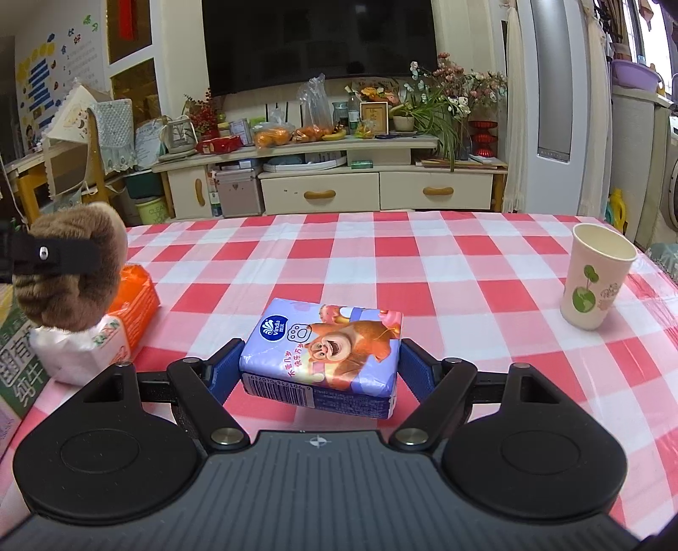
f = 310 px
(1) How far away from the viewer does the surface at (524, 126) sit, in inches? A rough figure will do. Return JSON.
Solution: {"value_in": 39}
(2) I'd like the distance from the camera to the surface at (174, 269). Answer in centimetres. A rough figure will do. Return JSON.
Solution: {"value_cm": 36}
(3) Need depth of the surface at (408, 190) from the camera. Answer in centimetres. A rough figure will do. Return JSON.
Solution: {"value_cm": 124}
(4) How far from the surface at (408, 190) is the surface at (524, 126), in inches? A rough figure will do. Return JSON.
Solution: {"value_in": 23}
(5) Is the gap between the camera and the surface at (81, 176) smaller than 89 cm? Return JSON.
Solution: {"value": false}
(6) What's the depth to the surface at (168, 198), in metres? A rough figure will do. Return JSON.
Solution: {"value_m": 1.45}
